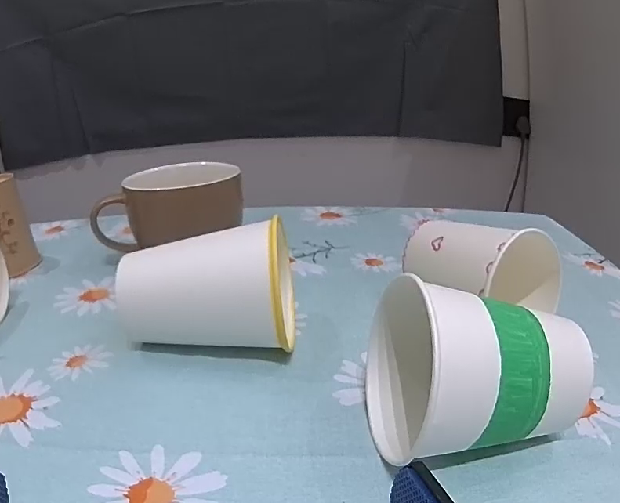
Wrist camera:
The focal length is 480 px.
Is pixel <8, 67> nearer to the point the photo was taken from than pixel <490, 309>? (Y/N) -> N
Quick one: depth of pixel <366, 472>? Tell me briefly. -> About 0.18 m.
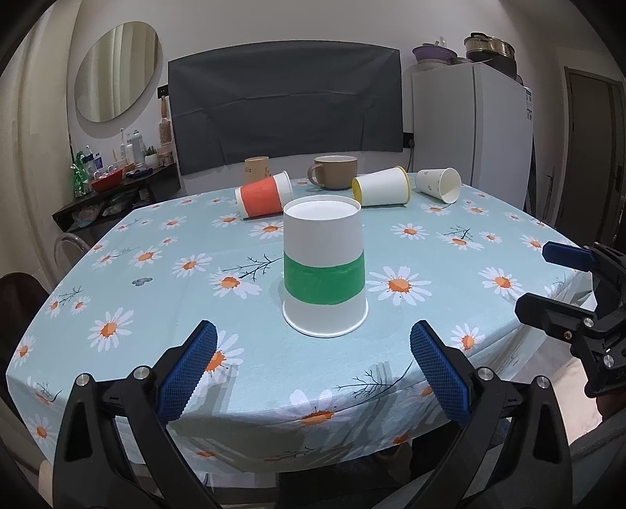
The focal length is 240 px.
Is pixel <418, 402> nearer to the point the photo was taken from than pixel <182, 199>? (Y/N) -> Y
Quick one: depth of pixel <493, 222>? Tell me briefly. -> About 0.36 m.
